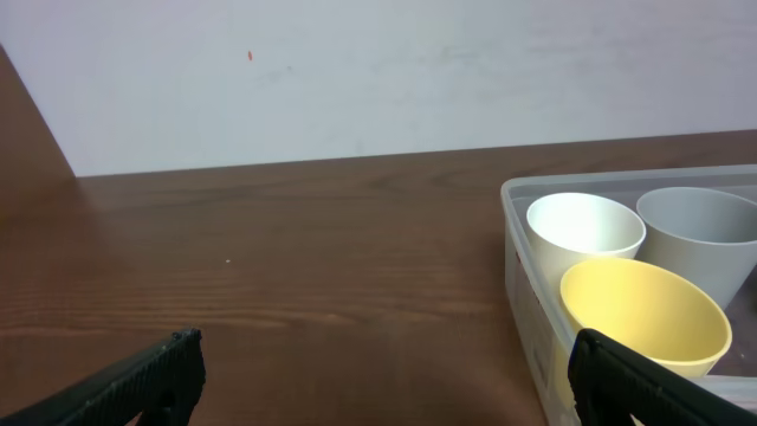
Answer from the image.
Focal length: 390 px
- sideways offset of the container at <726, 179> from fingertips: Right: 26.8 centimeters
